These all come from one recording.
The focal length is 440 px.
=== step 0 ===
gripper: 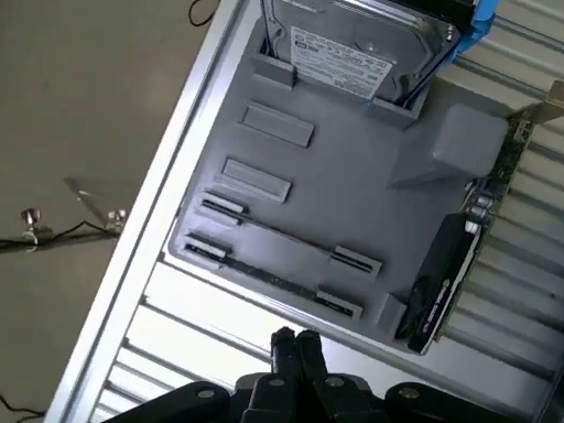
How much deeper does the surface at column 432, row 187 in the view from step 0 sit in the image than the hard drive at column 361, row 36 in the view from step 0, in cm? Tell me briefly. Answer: 10.8cm more distance.
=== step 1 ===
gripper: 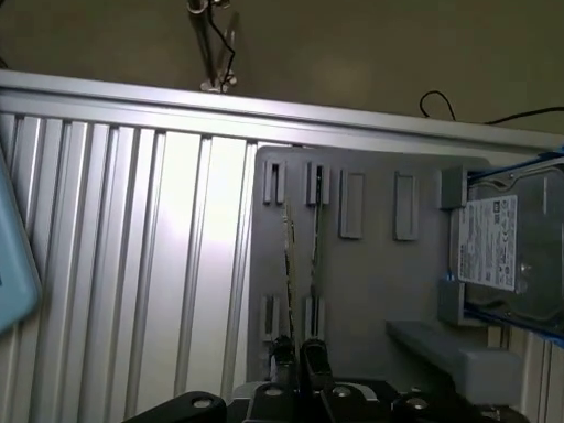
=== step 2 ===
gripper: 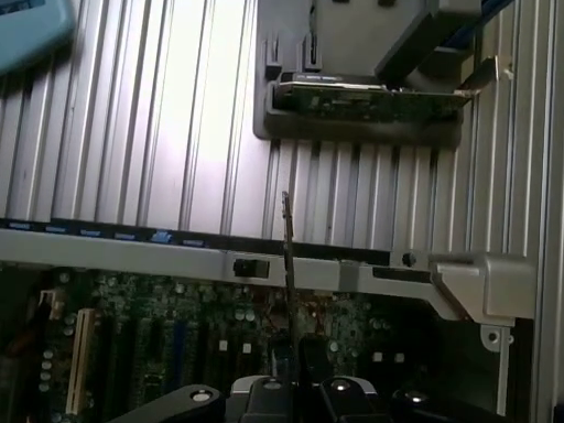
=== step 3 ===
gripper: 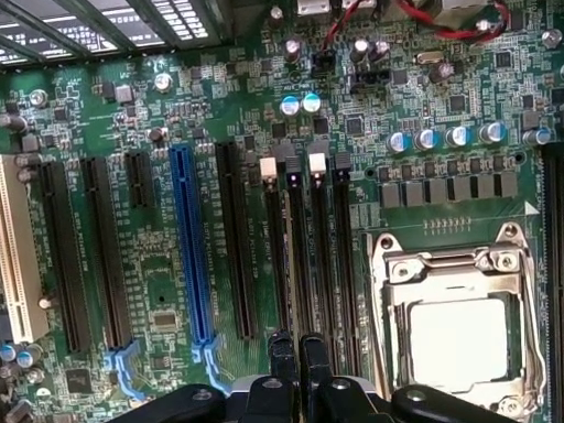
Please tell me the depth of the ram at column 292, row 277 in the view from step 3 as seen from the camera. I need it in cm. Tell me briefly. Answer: 19.7cm from the camera.
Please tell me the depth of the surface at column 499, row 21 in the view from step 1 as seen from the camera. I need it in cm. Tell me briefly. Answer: Looks like 136.2cm.
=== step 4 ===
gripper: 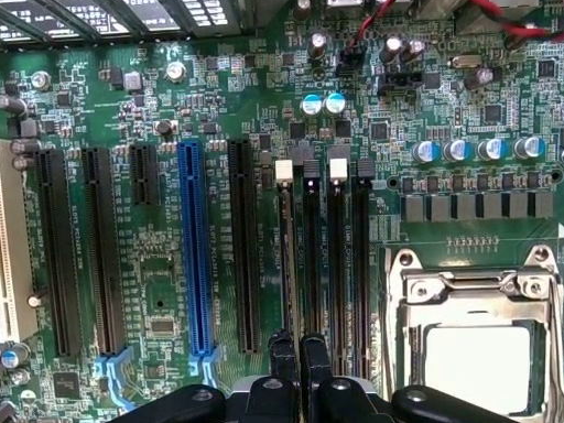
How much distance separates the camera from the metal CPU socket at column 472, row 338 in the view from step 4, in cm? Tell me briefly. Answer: 18.1cm.
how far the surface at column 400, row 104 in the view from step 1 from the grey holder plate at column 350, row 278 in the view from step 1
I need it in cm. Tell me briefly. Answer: Straight line: 104.9cm.
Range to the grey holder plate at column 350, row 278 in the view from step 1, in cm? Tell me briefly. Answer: I'd say 36.4cm.
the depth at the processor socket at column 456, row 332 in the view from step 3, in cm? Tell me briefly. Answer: It's about 19.6cm away.
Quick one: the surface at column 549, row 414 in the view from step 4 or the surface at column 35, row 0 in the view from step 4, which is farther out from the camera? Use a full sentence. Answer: The surface at column 549, row 414 in the view from step 4 is the more distant one.
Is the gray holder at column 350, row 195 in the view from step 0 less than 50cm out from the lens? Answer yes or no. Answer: Yes.
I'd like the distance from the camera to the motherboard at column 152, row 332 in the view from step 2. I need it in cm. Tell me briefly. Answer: It's roughly 37.0cm from the lens.
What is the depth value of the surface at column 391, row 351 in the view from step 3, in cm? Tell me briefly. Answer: I'd estimate 19.9cm.
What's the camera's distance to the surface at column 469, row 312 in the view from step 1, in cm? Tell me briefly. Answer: Around 33.4cm.
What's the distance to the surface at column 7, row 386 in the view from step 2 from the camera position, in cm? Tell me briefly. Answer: The depth is 31.3cm.
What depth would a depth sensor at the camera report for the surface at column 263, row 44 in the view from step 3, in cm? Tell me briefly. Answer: 19.3cm or so.
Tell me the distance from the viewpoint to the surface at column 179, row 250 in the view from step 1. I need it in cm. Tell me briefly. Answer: About 36.3cm.
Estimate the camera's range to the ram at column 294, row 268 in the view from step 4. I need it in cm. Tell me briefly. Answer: The depth is 18.0cm.
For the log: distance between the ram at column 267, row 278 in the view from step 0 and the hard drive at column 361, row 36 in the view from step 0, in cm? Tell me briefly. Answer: Just about 18.6cm.
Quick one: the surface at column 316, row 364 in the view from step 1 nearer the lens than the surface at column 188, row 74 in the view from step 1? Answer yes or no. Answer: Yes.
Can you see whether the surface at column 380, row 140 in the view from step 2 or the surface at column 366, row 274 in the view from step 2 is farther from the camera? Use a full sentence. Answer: My answer is the surface at column 380, row 140 in the view from step 2.
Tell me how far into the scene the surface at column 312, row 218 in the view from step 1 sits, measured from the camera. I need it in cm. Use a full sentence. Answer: The surface at column 312, row 218 in the view from step 1 sits about 36.4cm away.
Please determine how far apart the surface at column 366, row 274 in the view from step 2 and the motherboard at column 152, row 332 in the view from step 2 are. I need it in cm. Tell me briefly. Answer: approx 20.7cm
